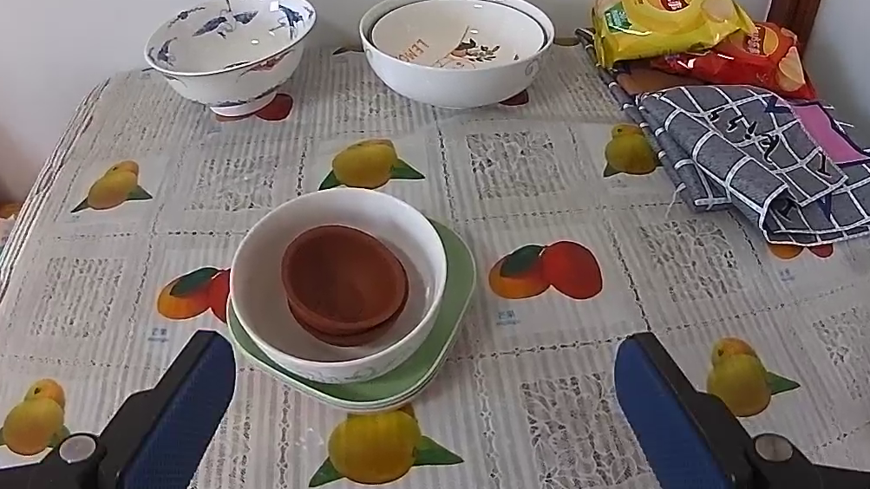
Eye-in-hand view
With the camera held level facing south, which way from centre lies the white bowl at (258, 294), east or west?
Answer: East.
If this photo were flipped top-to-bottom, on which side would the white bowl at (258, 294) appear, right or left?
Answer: Left.
